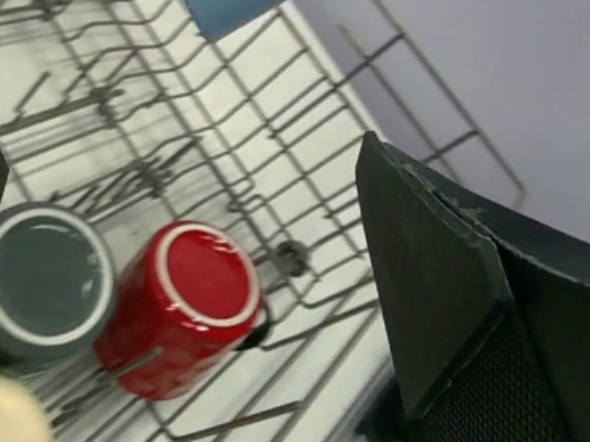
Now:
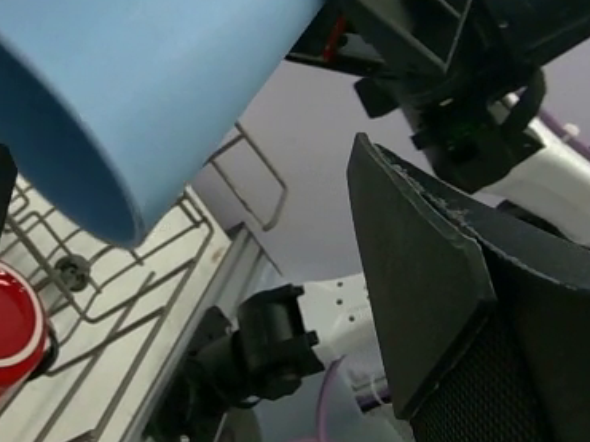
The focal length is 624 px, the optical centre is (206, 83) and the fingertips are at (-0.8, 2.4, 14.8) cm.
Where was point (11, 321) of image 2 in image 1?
[229, 287]
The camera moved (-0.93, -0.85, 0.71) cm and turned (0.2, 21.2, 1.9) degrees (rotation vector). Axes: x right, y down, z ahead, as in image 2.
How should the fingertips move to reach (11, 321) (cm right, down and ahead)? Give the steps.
In image 1: (229, 287)
Lens distortion: small, but the point shifts too little to triangulate reliably
Estimated depth ≈ 36.2 cm
Right of the camera = (x - centre x) * depth / focal length = (11 - 206) * 36.2 / 624 = -11.3 cm
Down from the camera = (y - centre y) * depth / focal length = (321 - 83) * 36.2 / 624 = 13.8 cm
Offset = (right, down, depth) - fingertips = (-11.3, 13.8, 36.2) - (-0.8, 2.4, 14.8) = (-10.5, 11.4, 21.4) cm
Between the fingers? no
